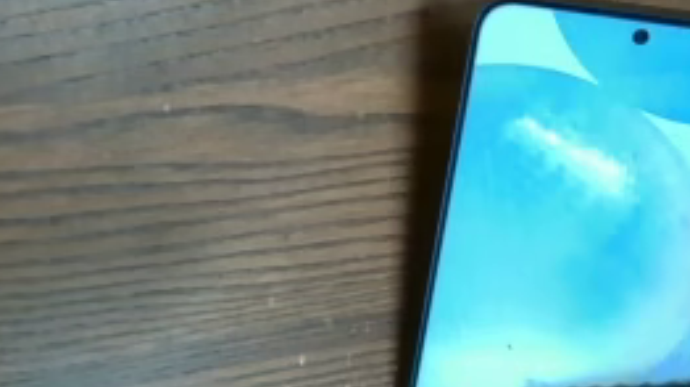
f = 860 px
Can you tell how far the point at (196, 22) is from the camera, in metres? 0.219 m.
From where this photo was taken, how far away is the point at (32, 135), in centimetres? 20.8 cm.
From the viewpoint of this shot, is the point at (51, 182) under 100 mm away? No.
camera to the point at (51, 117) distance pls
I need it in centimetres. 20.9 cm.
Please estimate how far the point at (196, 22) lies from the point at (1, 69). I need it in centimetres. 5.0 cm.
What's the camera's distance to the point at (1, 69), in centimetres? 20.1 cm.
